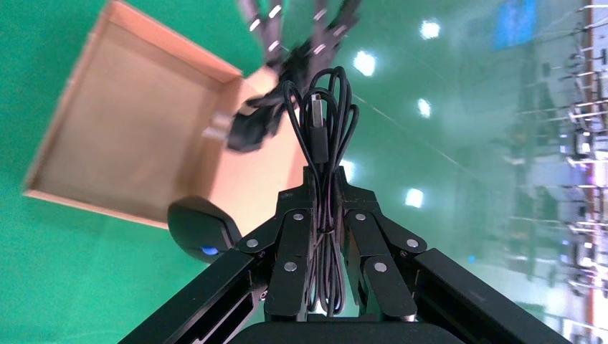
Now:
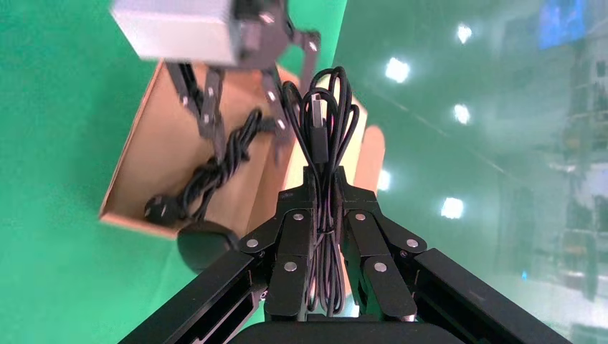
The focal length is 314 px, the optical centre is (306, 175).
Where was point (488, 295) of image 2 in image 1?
on the gripper
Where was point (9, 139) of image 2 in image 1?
out of view
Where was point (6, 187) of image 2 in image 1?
out of view
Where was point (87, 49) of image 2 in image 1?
[19, 30]
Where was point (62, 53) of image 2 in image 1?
out of view
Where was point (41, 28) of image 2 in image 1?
out of view
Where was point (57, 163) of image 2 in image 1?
out of view
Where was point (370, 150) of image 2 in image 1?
hidden
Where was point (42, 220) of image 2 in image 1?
out of view
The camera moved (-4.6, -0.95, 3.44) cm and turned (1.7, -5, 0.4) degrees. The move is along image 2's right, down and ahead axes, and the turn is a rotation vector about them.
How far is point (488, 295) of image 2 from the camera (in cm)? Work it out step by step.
Same point in image 1: it moves with the camera, so can't triangulate
Depth by eye ≈ 8.0 cm
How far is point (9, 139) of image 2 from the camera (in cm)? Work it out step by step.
Same point in image 1: out of view, so can't triangulate
Depth by eye ≈ 29.0 cm
